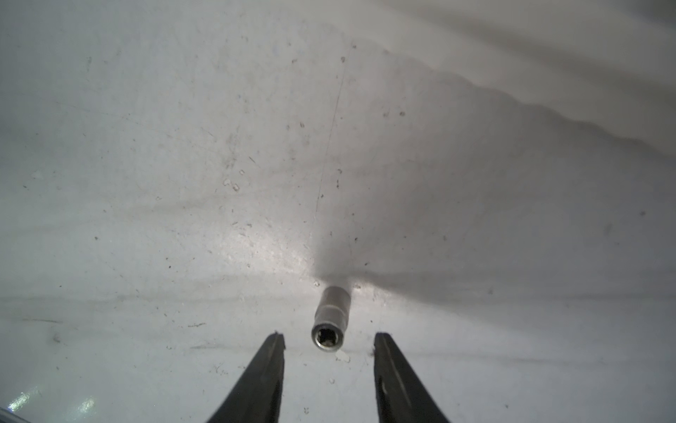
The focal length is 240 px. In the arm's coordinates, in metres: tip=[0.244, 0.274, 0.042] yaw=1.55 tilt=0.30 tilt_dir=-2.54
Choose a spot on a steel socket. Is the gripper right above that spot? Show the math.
Steel socket: pixel (331, 322)
Spot straight below the gripper: (333, 336)
Offset right in the picture ≈ -0.001 m
Offset up in the picture ≈ 0.006 m
Picture right, in the arm's axes = (cos(yaw), sin(yaw)) = (cos(1.55), sin(1.55)) = (0.021, 1.000)
Picture up, in the arm's axes = (-sin(yaw), cos(yaw)) = (-1.000, 0.021)
Move = offset right × picture right + offset up × picture up = -0.001 × (0.021, 1.000) + 0.006 × (-1.000, 0.021) = (-0.006, -0.001) m
New position = tip + move = (0.244, 0.274) + (-0.006, -0.001) = (0.238, 0.273) m
Length of the move = √((-0.006)² + (-0.001)²) = 0.006 m
Lined up (within 0.02 m)? 0.006 < 0.02, so yes
